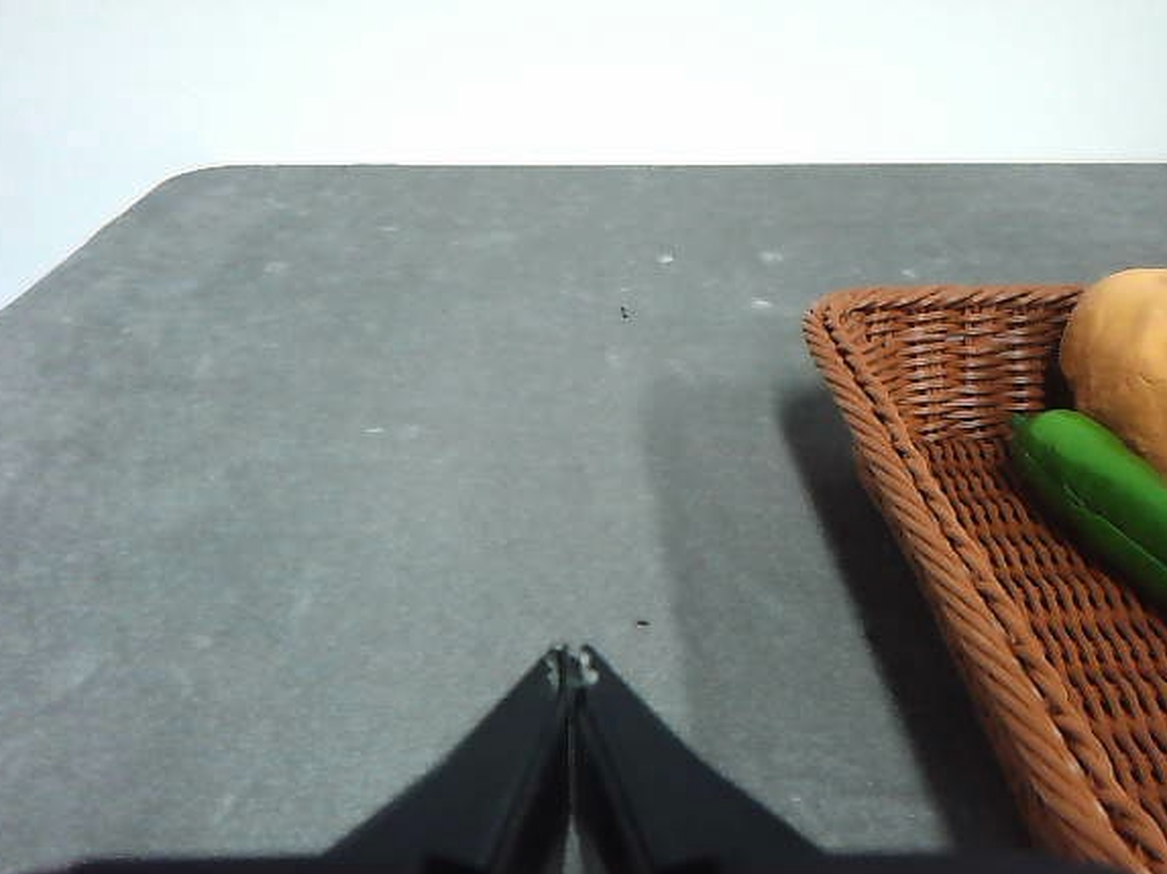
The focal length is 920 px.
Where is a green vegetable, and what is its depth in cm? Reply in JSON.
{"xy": [1119, 506], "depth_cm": 29.8}
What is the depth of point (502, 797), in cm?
8.8
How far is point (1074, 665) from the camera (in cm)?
27.2
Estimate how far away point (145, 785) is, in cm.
25.1
